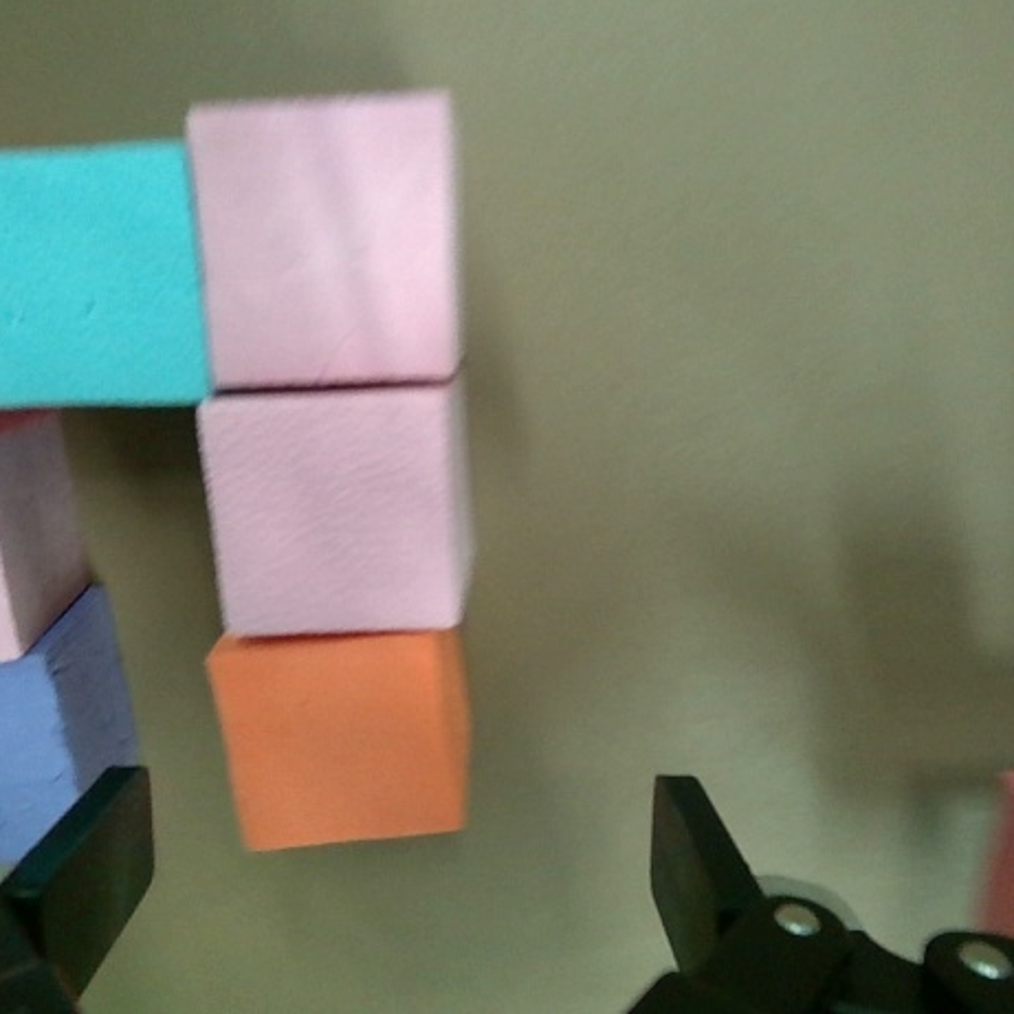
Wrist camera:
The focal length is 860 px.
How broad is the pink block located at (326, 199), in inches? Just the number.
2.3
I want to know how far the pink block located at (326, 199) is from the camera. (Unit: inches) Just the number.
7.6
